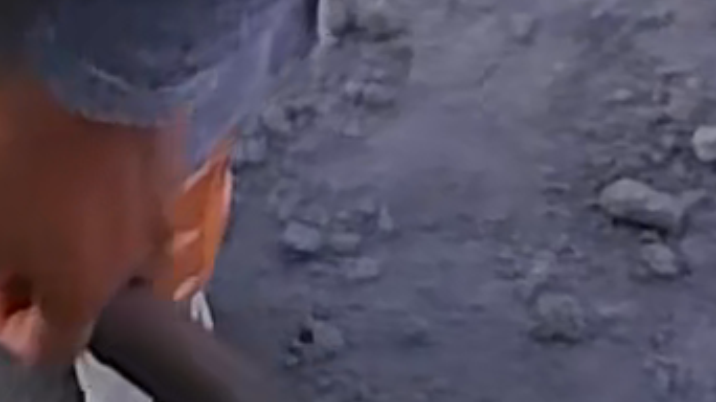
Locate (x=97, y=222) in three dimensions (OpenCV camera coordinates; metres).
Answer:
(-0.078, 0.007, 0.473)

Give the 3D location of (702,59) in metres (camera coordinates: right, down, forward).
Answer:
(0.279, -0.115, 1.314)

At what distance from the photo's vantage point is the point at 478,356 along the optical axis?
123.6cm

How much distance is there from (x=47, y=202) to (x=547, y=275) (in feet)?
2.735

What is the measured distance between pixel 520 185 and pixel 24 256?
841 millimetres

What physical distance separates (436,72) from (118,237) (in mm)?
835

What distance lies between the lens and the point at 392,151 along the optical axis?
4.204ft

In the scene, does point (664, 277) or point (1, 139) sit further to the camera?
point (664, 277)

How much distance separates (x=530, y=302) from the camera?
49.26 inches

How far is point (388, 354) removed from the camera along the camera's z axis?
48.51 inches

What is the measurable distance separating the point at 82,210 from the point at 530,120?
856mm

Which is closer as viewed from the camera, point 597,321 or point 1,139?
point 1,139

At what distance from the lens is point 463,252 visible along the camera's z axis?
1263mm

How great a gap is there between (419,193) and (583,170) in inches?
5.11

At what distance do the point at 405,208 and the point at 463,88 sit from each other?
11.1cm

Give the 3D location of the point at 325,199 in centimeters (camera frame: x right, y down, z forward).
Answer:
(-2.6, -0.1, 126.5)

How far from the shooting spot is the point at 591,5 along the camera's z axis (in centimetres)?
132.5

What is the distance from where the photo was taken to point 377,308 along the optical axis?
124.5 centimetres

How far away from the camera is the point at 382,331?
1.240m

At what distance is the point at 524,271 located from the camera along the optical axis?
125.8 centimetres
